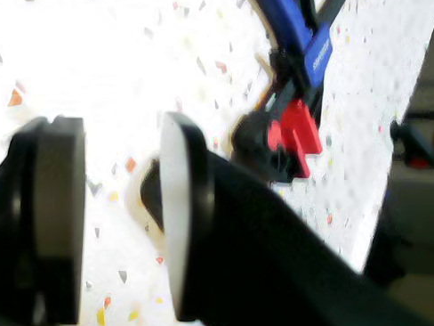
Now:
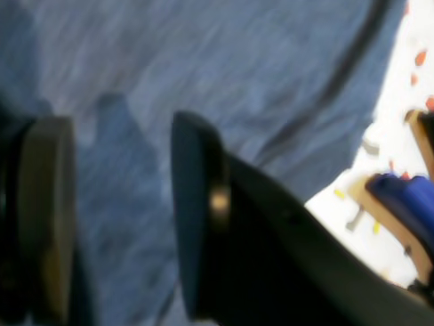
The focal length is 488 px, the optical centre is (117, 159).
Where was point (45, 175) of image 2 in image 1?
on the gripper
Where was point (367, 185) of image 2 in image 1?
out of view
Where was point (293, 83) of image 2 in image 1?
out of view
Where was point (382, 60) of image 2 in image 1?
out of view
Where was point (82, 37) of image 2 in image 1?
out of view
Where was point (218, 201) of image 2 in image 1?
on the gripper
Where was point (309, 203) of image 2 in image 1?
out of view
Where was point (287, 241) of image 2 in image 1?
on the gripper
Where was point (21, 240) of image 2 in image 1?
on the gripper
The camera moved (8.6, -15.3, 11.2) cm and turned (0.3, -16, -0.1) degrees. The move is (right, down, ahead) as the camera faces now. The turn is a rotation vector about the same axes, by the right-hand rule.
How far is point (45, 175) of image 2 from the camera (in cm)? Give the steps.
Match in image 1: it moves with the camera, so can't triangulate
Estimated depth ≈ 9.0 cm
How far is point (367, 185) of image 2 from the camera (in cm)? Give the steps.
Match in image 1: out of view, so can't triangulate
Estimated depth ≈ 23.6 cm
